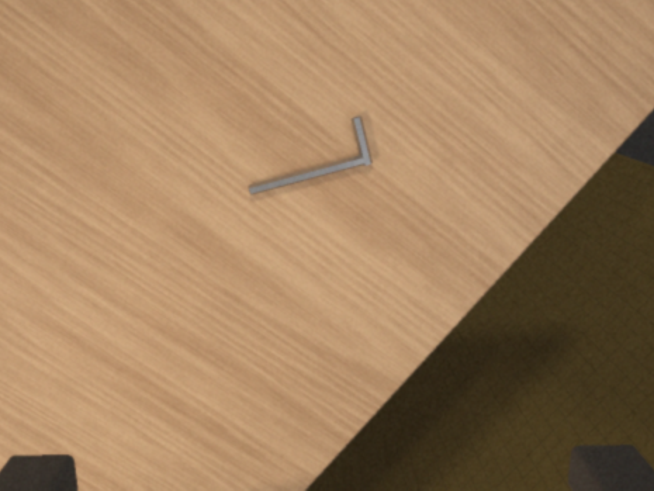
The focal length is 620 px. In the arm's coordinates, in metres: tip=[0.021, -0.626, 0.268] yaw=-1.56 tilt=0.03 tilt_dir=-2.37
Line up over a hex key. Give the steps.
Hex key: at (322, 169)
Where the gripper would land: (300, 150)
Offset right in the picture ~ 0.013 m
Offset up in the picture ~ -0.011 m
Picture right, in the arm's axes = (cos(yaw), sin(yaw)) = (cos(-1.56), sin(-1.56)) = (0.011, -1.000)
Picture up, in the arm's axes = (-sin(yaw), cos(yaw)) = (1.000, 0.011)
Move = offset right * picture right + offset up * picture up = 0.013 * (0.011, -1.000) + (-0.011) * (1.000, 0.011) = (-0.011, -0.013) m
New position = tip + move = (0.021, -0.626) + (-0.011, -0.013) = (0.010, -0.639) m
Distance to move = sqrt((-0.011)**2 + (-0.013)**2) = 0.017 m
Lined up already (within 0.02 m)? 0.017 < 0.02, so yes
